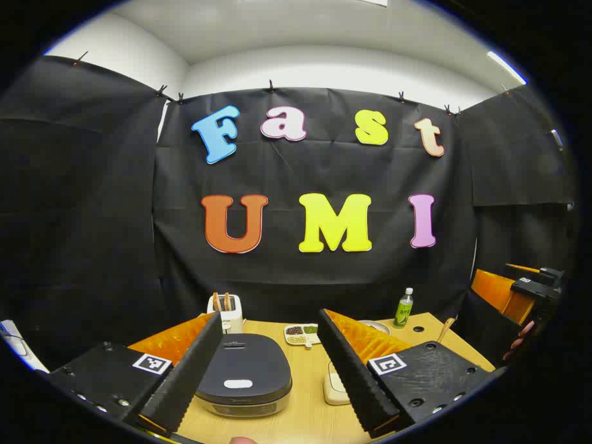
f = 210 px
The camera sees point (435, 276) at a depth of 79.9 centimetres.
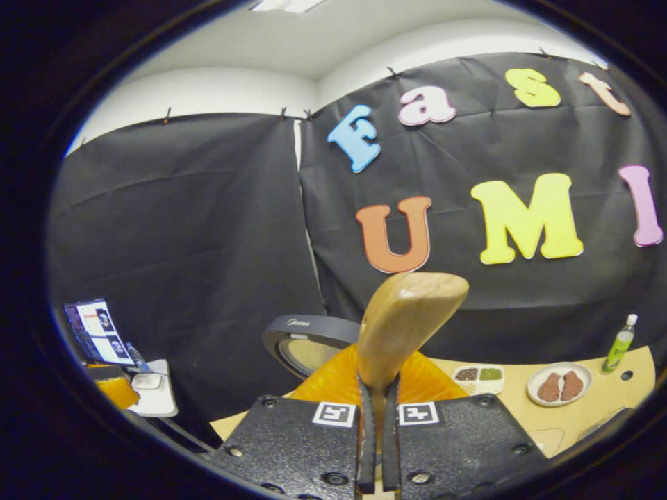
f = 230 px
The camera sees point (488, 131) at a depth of 53.3 centimetres.
